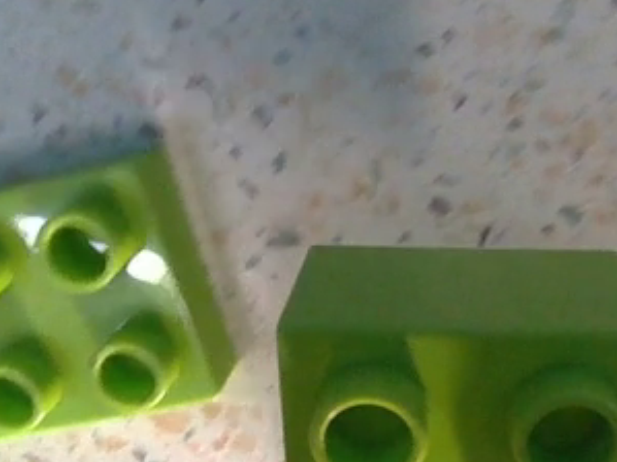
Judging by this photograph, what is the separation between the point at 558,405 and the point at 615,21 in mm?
49

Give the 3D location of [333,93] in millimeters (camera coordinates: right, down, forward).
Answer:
(3, -16, 99)

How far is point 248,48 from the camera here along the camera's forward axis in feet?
0.33

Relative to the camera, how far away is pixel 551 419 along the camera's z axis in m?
0.07

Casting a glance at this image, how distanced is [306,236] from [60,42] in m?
0.04

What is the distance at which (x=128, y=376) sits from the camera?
10.4cm

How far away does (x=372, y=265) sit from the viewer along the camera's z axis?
80 mm

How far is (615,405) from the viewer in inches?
2.47

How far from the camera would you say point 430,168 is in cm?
9.9

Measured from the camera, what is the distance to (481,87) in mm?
95

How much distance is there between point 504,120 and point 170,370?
0.05 m

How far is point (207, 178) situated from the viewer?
105 mm

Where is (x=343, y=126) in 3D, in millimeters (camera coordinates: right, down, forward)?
(5, -13, 100)

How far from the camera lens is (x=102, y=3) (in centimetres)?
10.1

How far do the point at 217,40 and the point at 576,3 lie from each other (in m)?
0.04

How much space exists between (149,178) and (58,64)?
0.73 inches

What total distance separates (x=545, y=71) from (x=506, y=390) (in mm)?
43

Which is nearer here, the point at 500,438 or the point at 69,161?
the point at 500,438

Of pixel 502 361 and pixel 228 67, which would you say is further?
pixel 228 67

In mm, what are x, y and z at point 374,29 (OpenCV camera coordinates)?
(8, -23, 96)

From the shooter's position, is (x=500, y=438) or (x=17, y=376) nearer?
(x=500, y=438)
